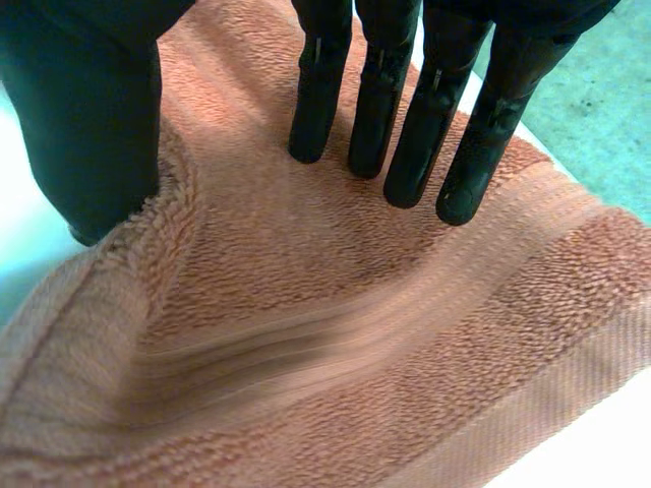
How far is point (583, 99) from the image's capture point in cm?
56.7

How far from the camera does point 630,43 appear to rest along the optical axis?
1.714 ft

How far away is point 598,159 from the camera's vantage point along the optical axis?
22.52 inches

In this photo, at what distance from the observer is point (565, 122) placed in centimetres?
58.7

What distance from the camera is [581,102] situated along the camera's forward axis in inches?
22.38
